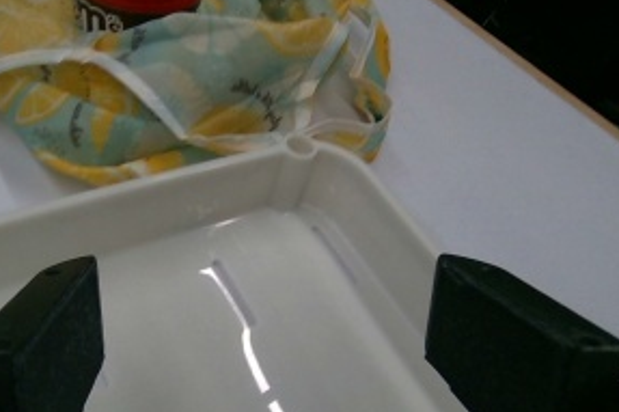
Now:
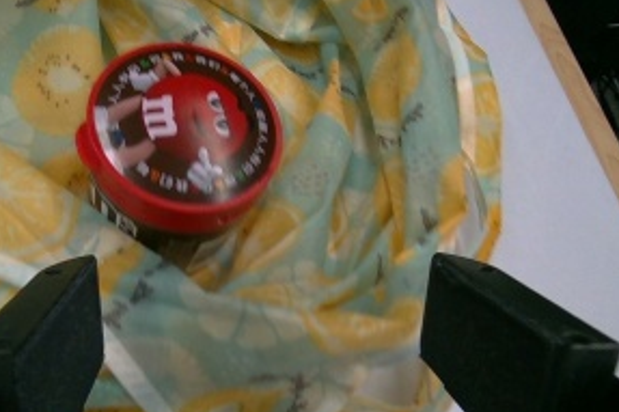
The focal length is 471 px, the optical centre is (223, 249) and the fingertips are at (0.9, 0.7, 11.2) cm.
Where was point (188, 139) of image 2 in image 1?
out of view
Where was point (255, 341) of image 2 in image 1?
[225, 46]
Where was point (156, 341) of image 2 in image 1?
[158, 66]
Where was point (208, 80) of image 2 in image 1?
out of view
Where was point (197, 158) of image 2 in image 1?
out of view
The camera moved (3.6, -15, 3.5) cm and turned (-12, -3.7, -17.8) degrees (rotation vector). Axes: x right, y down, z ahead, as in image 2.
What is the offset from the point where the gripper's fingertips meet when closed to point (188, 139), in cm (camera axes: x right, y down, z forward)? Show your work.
Same point in image 1: out of view, so can't triangulate
Estimated depth ~ 14.5 cm
Right of the camera = (x - centre x) * depth / focal length = (188 - 223) * 14.5 / 471 = -1.1 cm
Down from the camera = (y - centre y) * depth / focal length = (139 - 249) * 14.5 / 471 = -3.4 cm
From the fingertips = (right, down, depth) - fingertips = (-1.1, -3.4, 14.5) - (0.9, 0.7, 11.2) = (-2.0, -4.1, 3.3) cm
Is that point where the fingertips would close? no
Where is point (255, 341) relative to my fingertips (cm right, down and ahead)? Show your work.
Same point in image 1: (225, 46)
Lens distortion: small
With the camera's turn undone = (225, 46) rotated by (12, 3.7, 17.8) degrees = (344, -68)
Parallax in y = -68 - 341 = -409 px
Pixels from centre = -68 - 249 = -317 px
Depth = (focal length * move down - pixels from centre * move ahead) / parallax = (471 * (-15) - (-317) * 3.5) / (-409) = (-7065 - (-1109.5)) / (-409) = -5955.5 / (-409) = 14.6 cm
Right of the camera = (x - centre x) * depth / focal length = (255 - 223) * 14.6 / 471 = 1.0 cm
Down from the camera = (y - centre y) * depth / focal length = (341 - 249) * 14.6 / 471 = 2.9 cm
From the fingertips = (right, down, depth) - fingertips = (1.0, 2.9, 14.6) - (0.9, 0.7, 11.2) = (0.1, 2.2, 3.4) cm
Is that point where the fingertips would close? no
